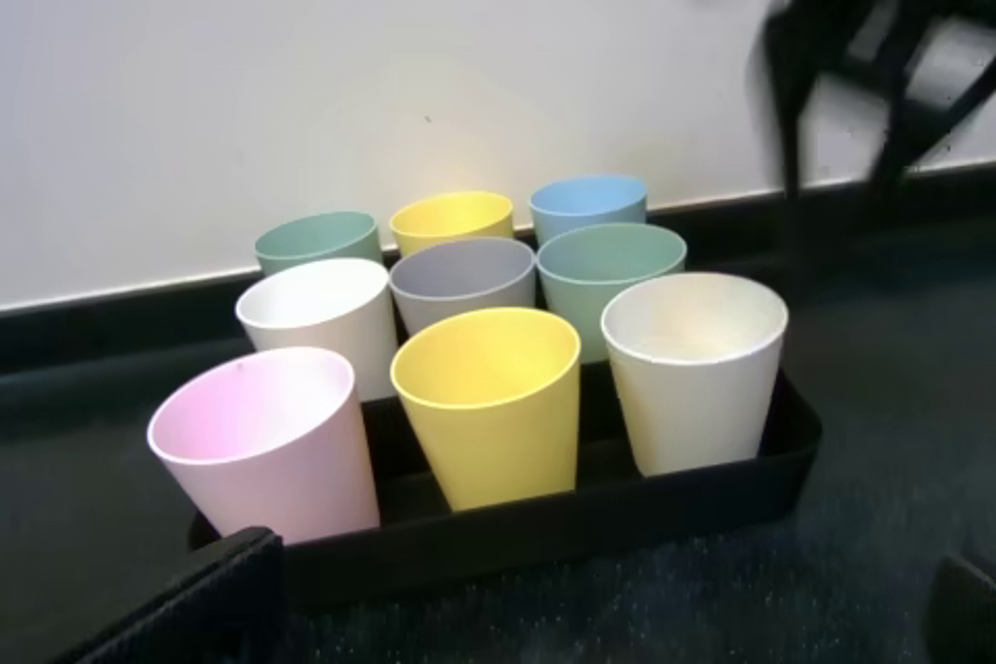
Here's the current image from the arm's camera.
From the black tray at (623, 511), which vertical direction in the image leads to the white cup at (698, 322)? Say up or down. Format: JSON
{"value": "up"}
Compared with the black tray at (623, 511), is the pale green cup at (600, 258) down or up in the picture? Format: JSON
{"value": "up"}
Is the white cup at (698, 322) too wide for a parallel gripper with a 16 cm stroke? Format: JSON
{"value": false}
